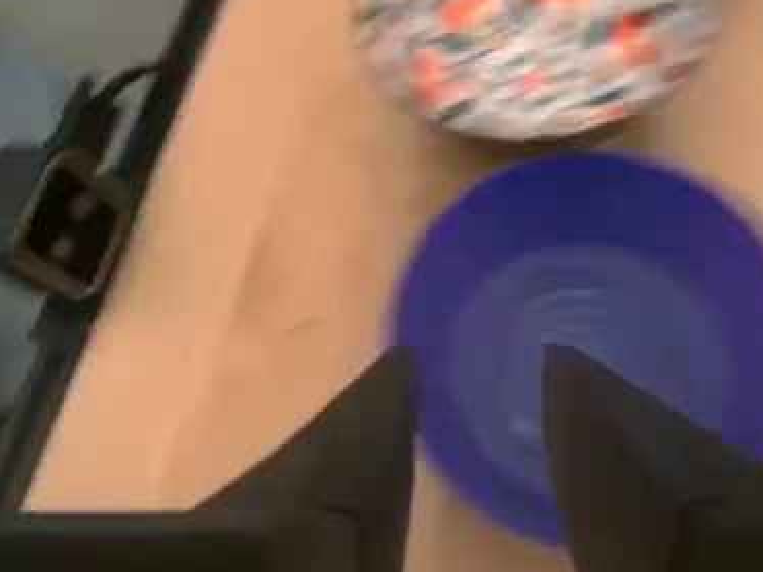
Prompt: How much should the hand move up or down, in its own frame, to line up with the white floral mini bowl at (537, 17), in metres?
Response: 0.053 metres up

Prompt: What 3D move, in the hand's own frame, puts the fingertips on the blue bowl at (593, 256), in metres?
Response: 0.052 metres to the right / 0.028 metres down / 0.132 metres forward

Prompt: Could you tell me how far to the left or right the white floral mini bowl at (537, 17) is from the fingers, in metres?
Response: 0.037 metres to the right

